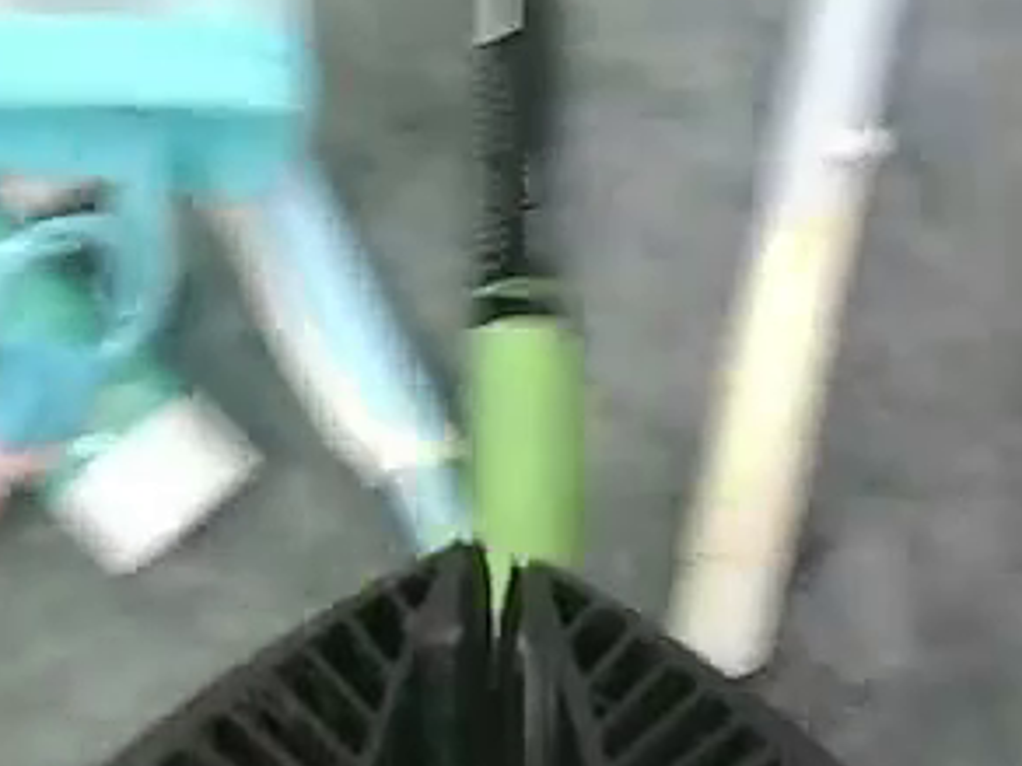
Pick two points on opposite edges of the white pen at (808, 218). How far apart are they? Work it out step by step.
Real size ≈ 1.6 cm
Endpoints: (758, 208), (864, 230)
Size in pixels = √((864 - 758)² + (230 - 208)²) = 108 px
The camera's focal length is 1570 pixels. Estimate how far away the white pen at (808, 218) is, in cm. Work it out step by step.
Distance from the camera = focal length · real size / size in pixels = 1570 · 1.6 / 108 = 23.3 cm
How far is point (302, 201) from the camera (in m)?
0.208
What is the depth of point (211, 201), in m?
0.210
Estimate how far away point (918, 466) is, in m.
0.226
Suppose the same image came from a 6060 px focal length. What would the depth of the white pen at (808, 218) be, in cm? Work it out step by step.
Distance from the camera = focal length · real size / size in pixels = 6060 · 1.6 / 108 = 89.8 cm
